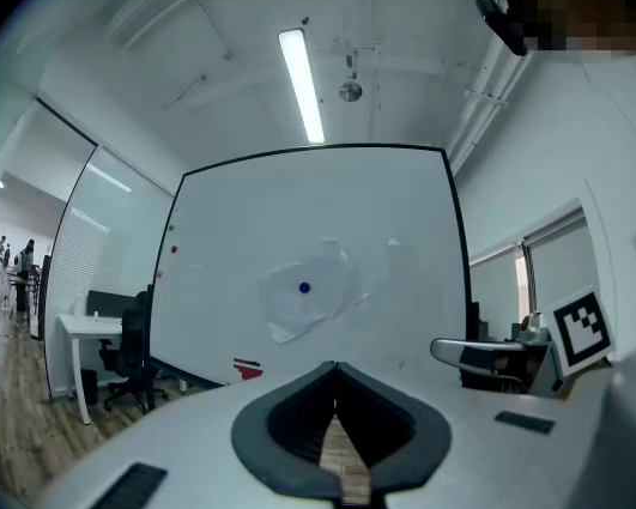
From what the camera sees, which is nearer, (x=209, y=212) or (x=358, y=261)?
(x=358, y=261)

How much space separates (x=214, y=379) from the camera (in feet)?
1.605

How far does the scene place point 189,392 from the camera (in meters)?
1.476

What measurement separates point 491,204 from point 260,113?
3.121 metres

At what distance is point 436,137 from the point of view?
208.0cm

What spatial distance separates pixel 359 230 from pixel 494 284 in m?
2.099

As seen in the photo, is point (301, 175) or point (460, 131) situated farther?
point (460, 131)

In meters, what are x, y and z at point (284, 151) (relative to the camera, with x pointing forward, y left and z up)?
(0.686, 0.138, 0.416)

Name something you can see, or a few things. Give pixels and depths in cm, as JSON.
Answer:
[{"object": "paper", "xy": [310, 292], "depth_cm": 50.3}]

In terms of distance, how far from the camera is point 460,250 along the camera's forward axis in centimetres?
45.2

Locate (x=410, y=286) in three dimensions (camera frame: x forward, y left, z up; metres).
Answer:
(0.455, -0.254, -0.086)

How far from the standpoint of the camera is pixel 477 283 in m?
1.767

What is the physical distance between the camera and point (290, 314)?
497mm

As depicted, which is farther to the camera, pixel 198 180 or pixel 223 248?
pixel 198 180

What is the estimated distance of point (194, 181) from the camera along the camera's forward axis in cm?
76.3

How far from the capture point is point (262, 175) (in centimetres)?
66.9

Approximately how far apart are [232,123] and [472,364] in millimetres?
3312

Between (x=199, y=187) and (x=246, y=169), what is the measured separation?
9.84 inches
